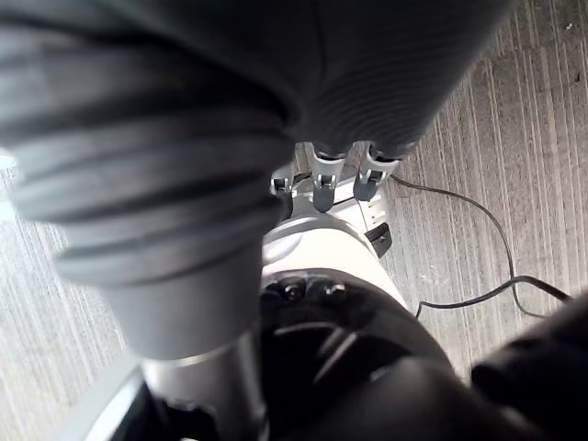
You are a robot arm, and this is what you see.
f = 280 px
[request] Say the depth of the spot at pixel column 549, row 37.
A) 5.9 centimetres
B) 24.1 centimetres
C) 48.9 centimetres
D) 11.9 centimetres
[reply] C
[request] Depth estimate for the spot at pixel column 448, row 161, please.
A) 55.8 centimetres
B) 104.6 centimetres
C) 195.9 centimetres
[reply] A
[request] Work out how much farther the spot at pixel column 62, row 308 lies from the camera than the spot at pixel column 336, row 303 does.
A) 189.2 centimetres
B) 56.0 centimetres
C) 102.9 centimetres
[reply] B
[request] So how far away from us is the spot at pixel column 356, row 63 in this picture?
A) 1.6 centimetres
B) 4.1 centimetres
C) 2.6 centimetres
D) 6.5 centimetres
[reply] D
